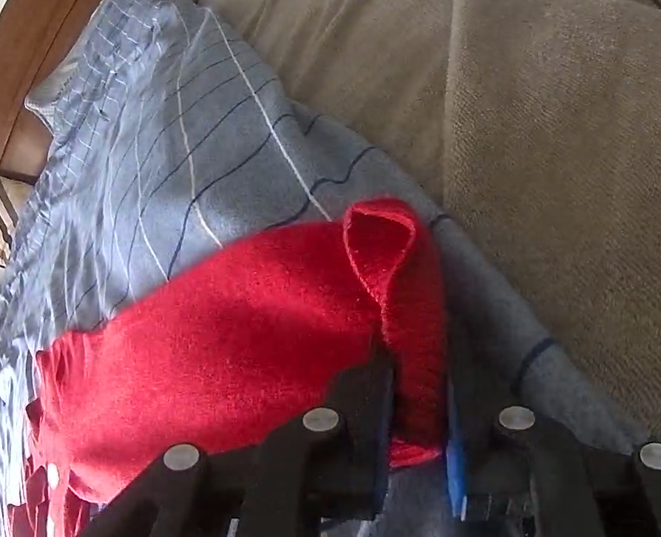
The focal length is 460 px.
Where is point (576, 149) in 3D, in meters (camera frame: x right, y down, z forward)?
(0.071, -0.034, 0.115)

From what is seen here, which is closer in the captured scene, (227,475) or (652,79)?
(227,475)

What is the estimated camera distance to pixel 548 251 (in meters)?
0.11

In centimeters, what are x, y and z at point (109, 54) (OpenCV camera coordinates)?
(-68.5, -59.2, 112.9)

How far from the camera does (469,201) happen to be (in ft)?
0.43

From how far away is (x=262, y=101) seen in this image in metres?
0.22

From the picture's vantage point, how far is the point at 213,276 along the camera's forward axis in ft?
0.56

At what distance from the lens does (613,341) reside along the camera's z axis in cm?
9.2

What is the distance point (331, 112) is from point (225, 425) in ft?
0.50

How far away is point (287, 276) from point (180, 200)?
4.35 inches

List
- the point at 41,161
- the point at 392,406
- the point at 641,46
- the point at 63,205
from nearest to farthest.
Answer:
the point at 392,406 < the point at 641,46 < the point at 63,205 < the point at 41,161

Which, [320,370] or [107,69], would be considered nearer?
[320,370]

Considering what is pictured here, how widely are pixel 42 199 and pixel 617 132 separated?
4.928 ft

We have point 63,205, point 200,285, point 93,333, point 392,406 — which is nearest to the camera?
point 392,406

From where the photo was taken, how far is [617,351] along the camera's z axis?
0.296 ft

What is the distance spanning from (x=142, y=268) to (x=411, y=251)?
185 millimetres

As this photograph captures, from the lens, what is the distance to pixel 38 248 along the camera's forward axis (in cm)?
112.5

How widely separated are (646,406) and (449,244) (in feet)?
0.23

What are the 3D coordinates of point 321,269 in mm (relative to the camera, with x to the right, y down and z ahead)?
(-3, 0, 135)

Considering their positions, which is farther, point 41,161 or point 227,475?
point 41,161

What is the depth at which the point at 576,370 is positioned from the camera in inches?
3.67

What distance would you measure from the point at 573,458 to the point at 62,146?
1522mm

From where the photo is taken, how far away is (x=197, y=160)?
22.5cm
